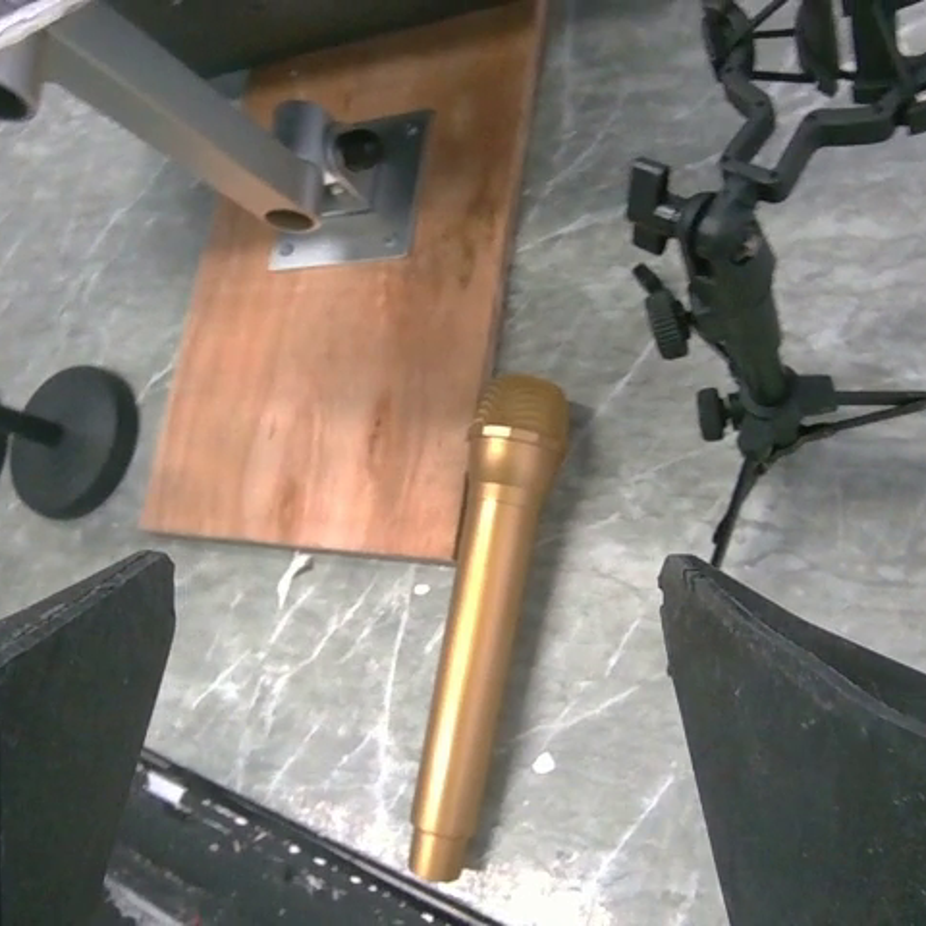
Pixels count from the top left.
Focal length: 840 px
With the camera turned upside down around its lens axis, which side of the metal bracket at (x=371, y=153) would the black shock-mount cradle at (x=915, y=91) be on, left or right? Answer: Left
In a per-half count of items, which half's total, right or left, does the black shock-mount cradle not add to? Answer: Left
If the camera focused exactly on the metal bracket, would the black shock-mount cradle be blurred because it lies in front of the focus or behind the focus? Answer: In front of the focus
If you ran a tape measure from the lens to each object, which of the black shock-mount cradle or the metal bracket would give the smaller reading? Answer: The black shock-mount cradle
